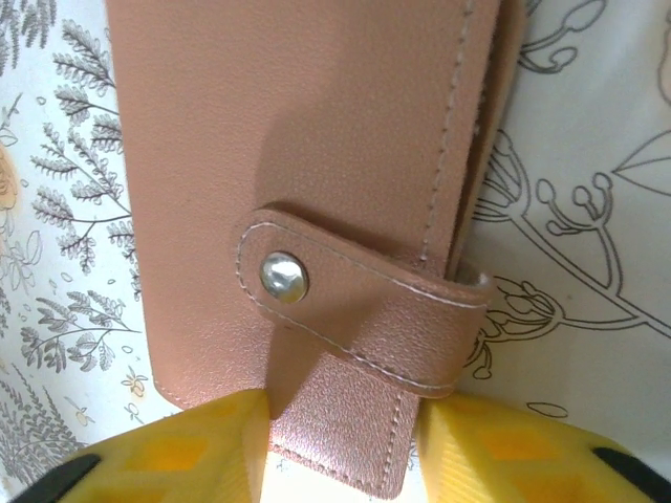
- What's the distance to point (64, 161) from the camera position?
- roughly 13.0 cm
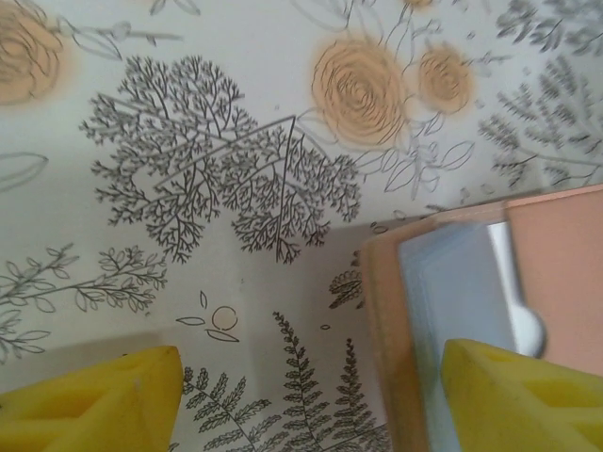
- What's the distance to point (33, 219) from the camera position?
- roughly 9.2 cm
